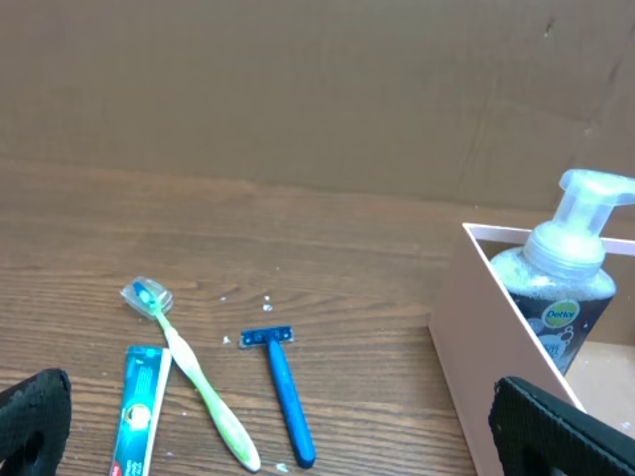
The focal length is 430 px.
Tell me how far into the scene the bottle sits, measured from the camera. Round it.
The depth is 11 inches.
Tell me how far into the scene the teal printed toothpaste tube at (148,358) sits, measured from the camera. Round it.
The depth is 12 inches.
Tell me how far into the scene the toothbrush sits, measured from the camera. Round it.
The depth is 14 inches.
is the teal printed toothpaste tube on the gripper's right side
no
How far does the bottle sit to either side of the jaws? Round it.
7 inches to the right, approximately.
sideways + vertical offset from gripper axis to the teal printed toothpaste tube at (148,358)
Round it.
Shift 4 inches to the left and 5 inches down.
